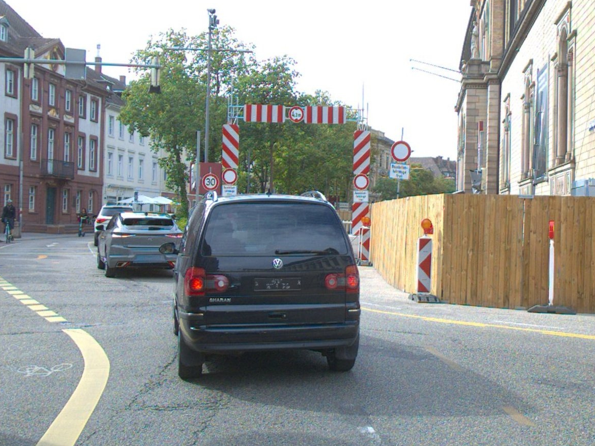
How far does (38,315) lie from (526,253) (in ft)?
27.4

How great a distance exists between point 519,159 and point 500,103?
36.2ft

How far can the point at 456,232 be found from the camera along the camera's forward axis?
15.5 metres

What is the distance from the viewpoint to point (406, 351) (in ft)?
31.2

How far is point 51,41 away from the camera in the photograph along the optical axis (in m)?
60.7

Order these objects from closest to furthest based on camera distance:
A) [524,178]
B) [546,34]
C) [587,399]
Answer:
[587,399], [546,34], [524,178]

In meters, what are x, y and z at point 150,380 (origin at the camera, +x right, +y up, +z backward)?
(-1.41, -1.44, -8.13)

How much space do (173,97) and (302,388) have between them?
128ft

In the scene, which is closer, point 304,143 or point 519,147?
point 519,147

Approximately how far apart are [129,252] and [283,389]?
1159 cm

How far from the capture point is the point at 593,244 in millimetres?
14342

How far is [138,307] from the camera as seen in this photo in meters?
14.1

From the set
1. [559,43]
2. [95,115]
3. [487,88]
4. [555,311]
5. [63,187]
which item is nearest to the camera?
[555,311]

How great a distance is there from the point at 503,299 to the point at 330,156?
5315 centimetres

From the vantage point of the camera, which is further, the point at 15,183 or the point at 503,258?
the point at 15,183

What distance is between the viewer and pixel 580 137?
2239cm

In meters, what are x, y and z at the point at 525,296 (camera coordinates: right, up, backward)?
(4.12, -1.27, -14.69)

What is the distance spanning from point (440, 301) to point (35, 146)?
158 ft

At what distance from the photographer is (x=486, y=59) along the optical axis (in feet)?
178

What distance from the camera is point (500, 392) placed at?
735cm

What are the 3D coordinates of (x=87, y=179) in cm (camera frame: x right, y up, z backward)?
(-1665, 333, -6731)

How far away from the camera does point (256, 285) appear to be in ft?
23.1

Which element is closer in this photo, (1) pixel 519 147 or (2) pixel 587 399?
(2) pixel 587 399
